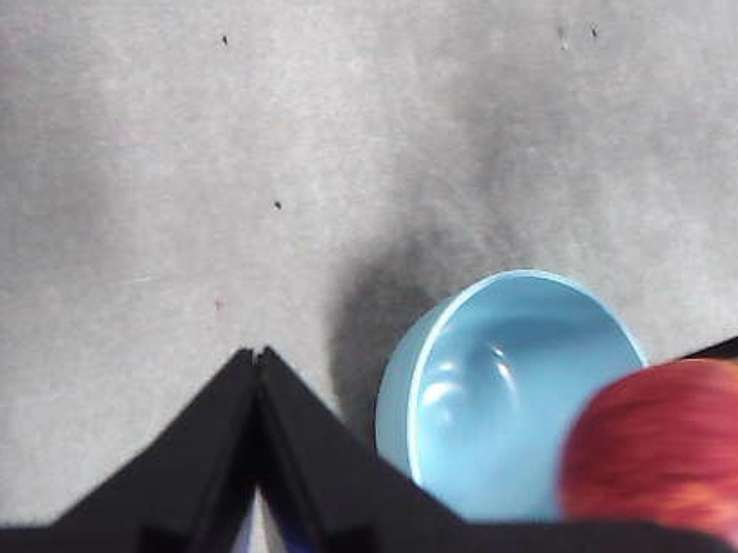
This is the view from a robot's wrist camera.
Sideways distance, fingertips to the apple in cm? right by 10.0 cm
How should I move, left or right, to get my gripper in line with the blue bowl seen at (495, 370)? right
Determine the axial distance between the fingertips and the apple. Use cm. about 5.0 cm
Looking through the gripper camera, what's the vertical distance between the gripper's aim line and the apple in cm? down by 4.5 cm
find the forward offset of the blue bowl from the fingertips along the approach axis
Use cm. about 19.4 cm
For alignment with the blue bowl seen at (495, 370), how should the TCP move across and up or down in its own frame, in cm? right by 10.5 cm, then down by 11.4 cm
